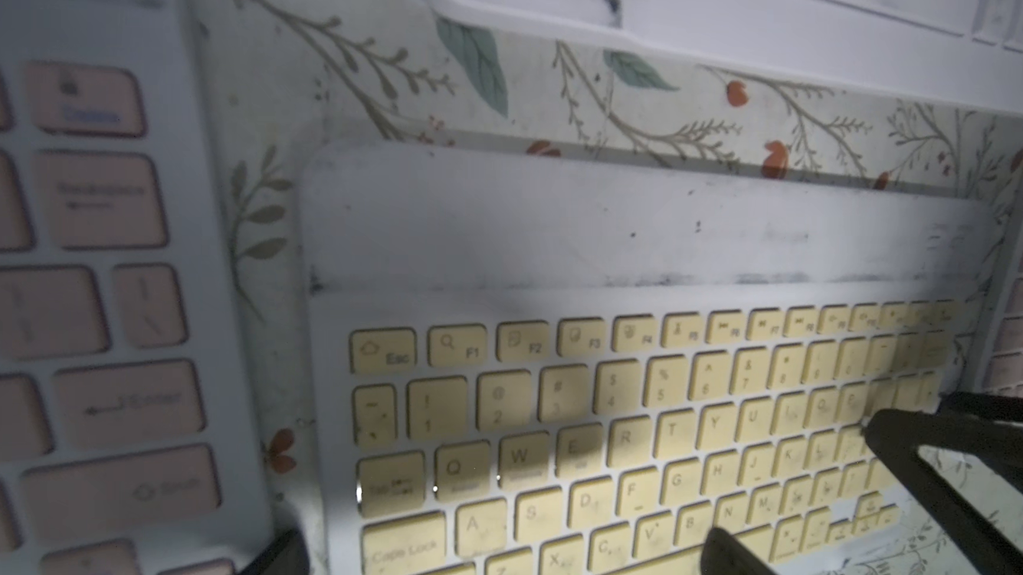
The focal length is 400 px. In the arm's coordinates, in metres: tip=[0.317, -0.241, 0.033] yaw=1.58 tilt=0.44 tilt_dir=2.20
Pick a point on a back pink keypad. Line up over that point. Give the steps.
Back pink keypad: pixel (87, 309)
Spot straight below the gripper: (486, 517)
Error right in the picture ≈ -0.073 m
Error up in the picture ≈ 0.057 m
Picture right, in the arm's axes = (cos(yaw), sin(yaw)) = (cos(1.58), sin(1.58)) = (-0.009, 1.000)
Picture up, in the arm's axes = (-sin(yaw), cos(yaw)) = (-1.000, -0.009)
Move = error right × picture right + error up × picture up = -0.073 × (-0.009, 1.000) + 0.057 × (-1.000, -0.009) = (-0.056, -0.074) m
Target = tip + move = (0.317, -0.241) + (-0.056, -0.074) = (0.261, -0.315) m
Length of the move = √((-0.056)² + (-0.074)²) = 0.093 m
Lined up already (within 0.02 m)? 0.093 ≥ 0.02, so no
